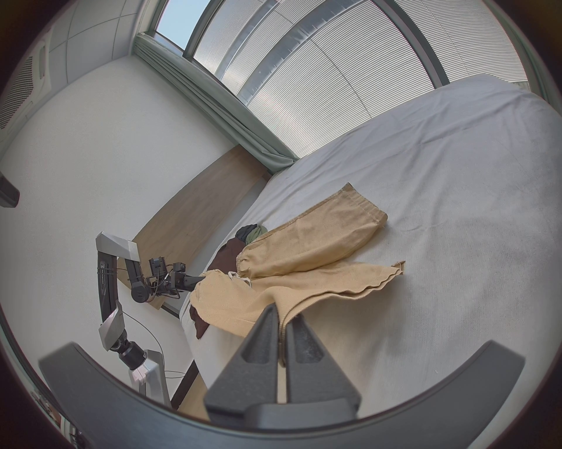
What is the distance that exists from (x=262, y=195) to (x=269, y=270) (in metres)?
0.895

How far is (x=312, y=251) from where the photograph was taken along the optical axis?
0.306 meters

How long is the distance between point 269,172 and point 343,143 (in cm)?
85.6

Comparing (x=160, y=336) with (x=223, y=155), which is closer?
(x=160, y=336)

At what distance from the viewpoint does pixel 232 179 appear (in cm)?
124.9

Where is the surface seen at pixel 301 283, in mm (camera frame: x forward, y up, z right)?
(289, -117, 43)

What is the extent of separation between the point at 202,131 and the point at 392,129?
1.440 meters

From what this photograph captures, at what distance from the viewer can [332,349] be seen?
17.7cm

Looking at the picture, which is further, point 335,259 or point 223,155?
point 223,155

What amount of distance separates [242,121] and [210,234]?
974 millimetres

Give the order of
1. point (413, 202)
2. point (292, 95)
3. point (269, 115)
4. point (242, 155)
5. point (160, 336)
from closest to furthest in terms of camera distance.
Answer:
point (413, 202), point (160, 336), point (292, 95), point (269, 115), point (242, 155)

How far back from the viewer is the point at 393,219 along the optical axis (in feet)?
0.826

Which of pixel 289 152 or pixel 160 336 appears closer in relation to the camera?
pixel 160 336

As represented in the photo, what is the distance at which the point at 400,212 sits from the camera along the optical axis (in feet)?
0.810

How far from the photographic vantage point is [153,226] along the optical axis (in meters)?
0.808

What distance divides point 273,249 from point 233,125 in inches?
48.18

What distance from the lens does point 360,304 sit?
0.647 feet

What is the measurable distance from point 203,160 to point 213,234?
25.12 inches

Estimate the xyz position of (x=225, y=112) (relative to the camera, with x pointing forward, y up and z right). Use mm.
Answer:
(1080, 972, -469)

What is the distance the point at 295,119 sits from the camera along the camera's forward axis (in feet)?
3.586

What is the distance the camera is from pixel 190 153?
1071 millimetres

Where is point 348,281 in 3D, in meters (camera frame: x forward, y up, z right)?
(0.217, -0.088, 0.108)

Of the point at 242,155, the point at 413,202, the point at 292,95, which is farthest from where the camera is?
the point at 242,155
